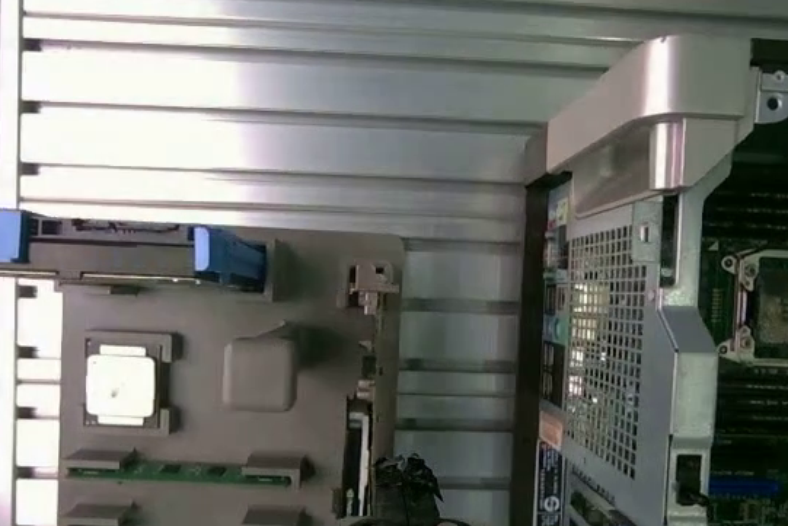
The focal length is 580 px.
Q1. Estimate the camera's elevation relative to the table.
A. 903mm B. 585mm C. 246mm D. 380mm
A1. D

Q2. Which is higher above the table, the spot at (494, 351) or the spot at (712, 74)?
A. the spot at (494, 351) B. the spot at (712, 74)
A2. B

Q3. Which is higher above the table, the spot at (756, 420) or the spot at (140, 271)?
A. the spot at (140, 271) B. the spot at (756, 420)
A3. A

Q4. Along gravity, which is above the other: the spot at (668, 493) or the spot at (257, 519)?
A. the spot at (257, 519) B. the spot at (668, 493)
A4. B

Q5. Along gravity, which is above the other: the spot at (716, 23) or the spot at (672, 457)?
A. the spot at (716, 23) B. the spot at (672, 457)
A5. B

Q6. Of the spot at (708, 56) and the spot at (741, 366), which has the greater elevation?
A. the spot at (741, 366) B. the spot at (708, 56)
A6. B

